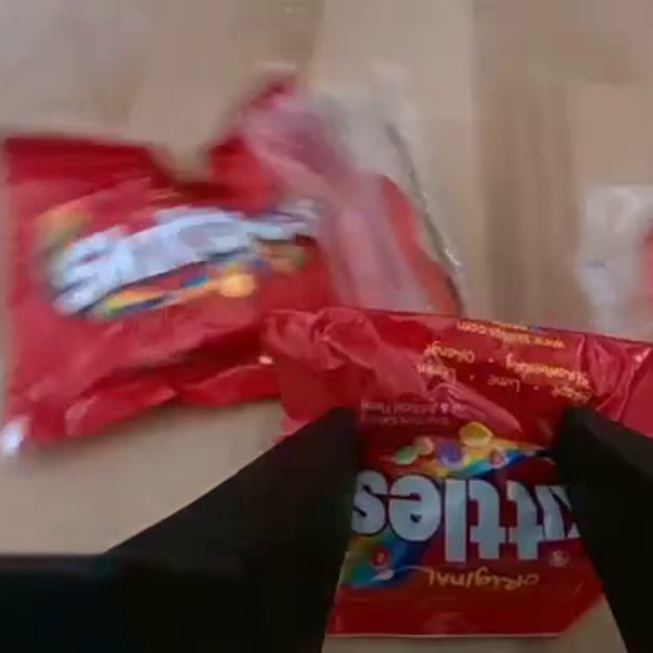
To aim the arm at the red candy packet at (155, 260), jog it 6.4 cm to the left and 2.8 cm up.
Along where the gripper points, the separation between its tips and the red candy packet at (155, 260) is 2.2 cm.
